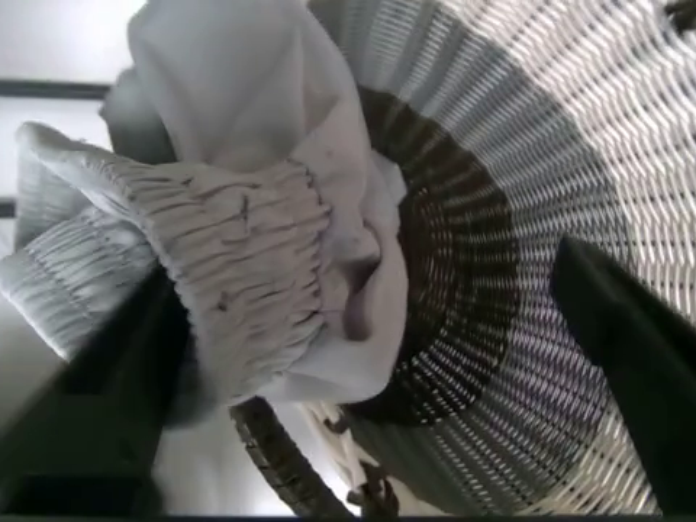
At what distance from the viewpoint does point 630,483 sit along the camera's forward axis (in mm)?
372

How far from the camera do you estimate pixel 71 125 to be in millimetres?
561

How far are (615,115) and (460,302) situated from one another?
35.0cm

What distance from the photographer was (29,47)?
0.546 meters

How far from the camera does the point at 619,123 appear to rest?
35.6cm

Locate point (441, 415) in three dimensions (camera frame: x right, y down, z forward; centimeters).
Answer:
(11.5, 18.9, 57.4)

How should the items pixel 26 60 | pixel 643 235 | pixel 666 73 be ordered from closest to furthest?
1. pixel 666 73
2. pixel 643 235
3. pixel 26 60

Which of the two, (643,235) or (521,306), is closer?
(643,235)

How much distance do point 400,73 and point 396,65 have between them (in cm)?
1.1

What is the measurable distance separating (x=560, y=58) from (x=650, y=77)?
0.219 ft

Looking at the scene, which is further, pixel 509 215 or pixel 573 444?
pixel 509 215

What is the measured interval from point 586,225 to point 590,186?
43 mm

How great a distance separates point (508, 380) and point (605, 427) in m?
0.139

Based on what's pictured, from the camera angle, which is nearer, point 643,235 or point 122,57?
point 643,235

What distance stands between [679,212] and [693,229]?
1.6cm

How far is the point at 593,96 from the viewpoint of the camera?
0.358 metres

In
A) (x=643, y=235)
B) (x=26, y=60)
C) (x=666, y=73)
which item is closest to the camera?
(x=666, y=73)

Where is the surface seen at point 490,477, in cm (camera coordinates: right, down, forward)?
(14.0, 21.3, 45.9)

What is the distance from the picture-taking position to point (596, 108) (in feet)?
1.189

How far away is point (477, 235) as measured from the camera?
2.044 ft

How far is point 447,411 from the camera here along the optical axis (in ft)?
1.893

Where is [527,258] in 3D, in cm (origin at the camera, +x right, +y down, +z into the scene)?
(20.7, -0.3, 54.2)

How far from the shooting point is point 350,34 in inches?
16.65
